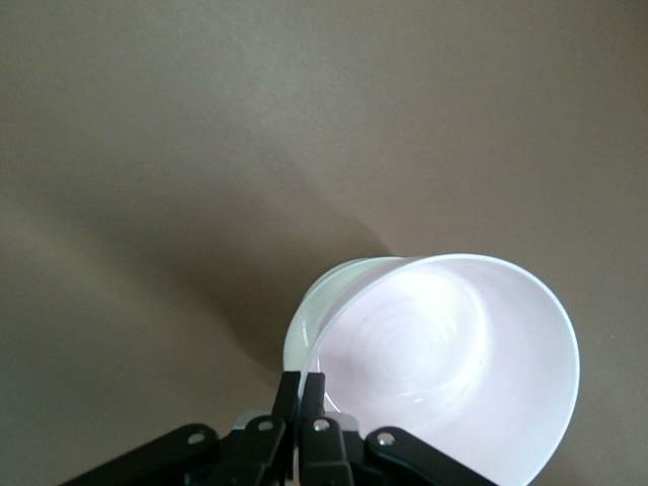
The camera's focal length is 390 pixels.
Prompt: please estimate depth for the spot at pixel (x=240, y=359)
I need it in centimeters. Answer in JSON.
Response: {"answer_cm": 26.4}

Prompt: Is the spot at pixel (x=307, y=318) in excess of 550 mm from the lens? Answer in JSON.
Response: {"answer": false}

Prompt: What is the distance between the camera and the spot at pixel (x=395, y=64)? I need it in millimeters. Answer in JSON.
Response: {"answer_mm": 241}

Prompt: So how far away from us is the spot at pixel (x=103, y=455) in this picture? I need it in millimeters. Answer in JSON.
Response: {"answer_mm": 261}

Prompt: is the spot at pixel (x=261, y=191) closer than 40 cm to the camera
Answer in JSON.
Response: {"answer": true}

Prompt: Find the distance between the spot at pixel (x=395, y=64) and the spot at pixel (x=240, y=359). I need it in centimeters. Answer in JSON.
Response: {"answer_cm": 21.5}

